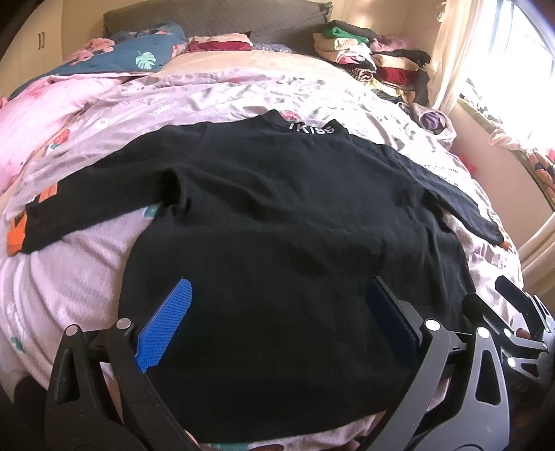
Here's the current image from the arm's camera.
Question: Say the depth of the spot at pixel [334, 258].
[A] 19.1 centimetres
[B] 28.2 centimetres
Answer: [A] 19.1 centimetres

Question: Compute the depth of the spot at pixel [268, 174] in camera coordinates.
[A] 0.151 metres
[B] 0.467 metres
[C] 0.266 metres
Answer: [C] 0.266 metres

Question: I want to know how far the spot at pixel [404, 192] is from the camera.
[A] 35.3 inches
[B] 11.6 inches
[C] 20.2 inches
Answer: [B] 11.6 inches

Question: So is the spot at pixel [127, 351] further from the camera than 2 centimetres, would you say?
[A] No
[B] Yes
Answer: [B] Yes

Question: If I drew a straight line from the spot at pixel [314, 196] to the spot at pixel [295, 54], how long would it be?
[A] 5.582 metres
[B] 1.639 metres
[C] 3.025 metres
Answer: [B] 1.639 metres

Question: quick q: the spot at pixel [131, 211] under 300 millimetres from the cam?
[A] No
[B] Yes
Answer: [B] Yes

